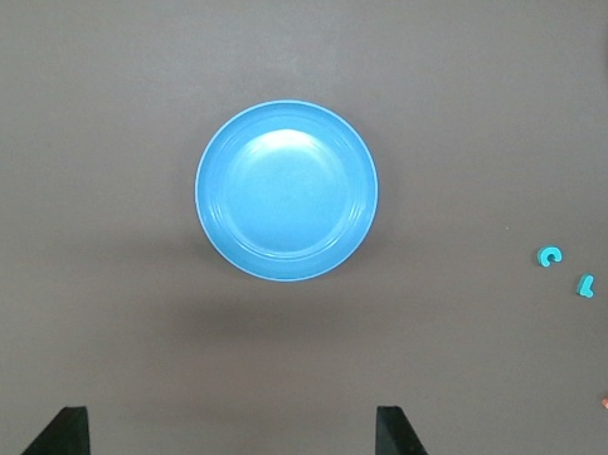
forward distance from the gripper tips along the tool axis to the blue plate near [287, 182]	390mm
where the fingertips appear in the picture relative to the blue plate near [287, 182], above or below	below
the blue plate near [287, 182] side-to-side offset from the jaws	right 35mm
